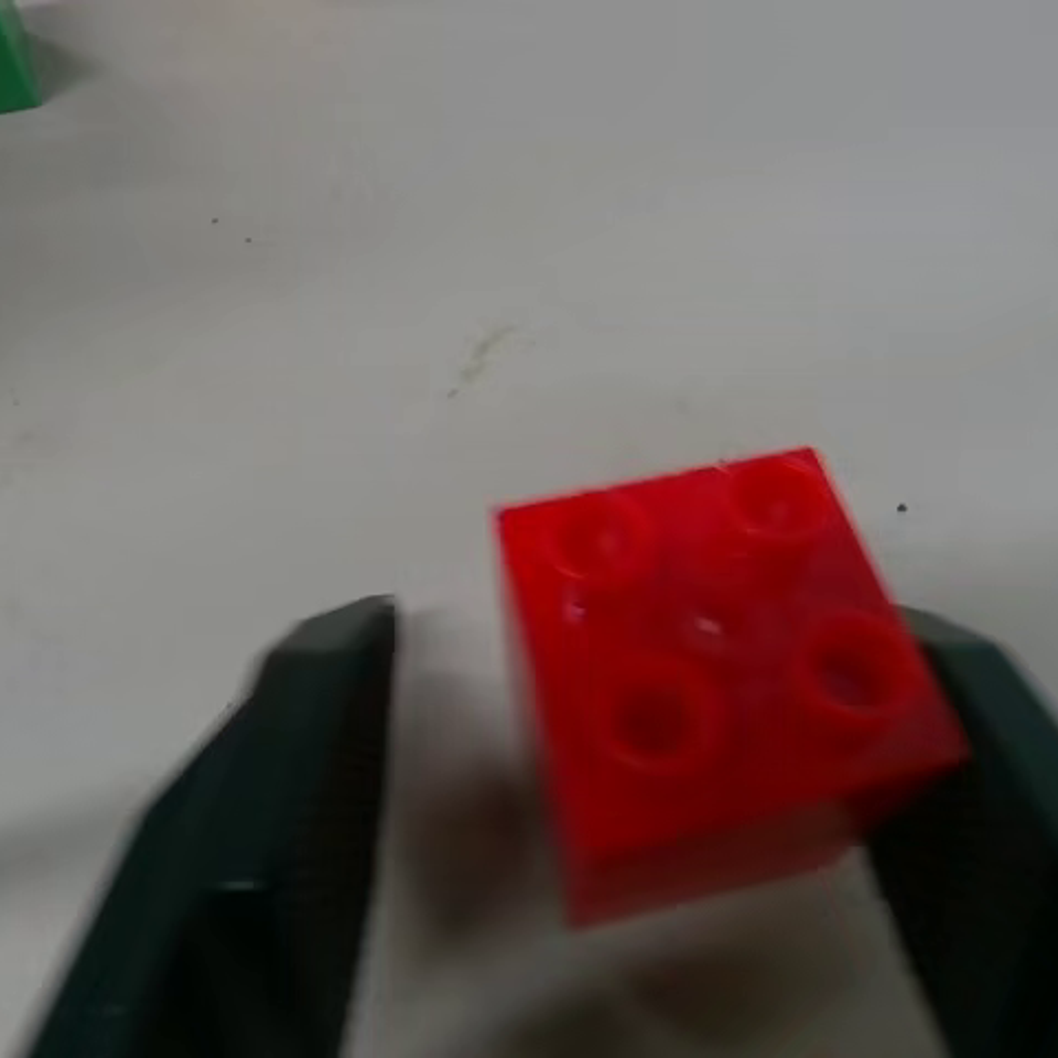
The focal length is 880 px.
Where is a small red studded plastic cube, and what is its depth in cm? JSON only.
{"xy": [739, 704], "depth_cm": 6.9}
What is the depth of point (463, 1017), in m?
0.08
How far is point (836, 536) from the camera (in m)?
0.08
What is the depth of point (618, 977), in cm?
8.2
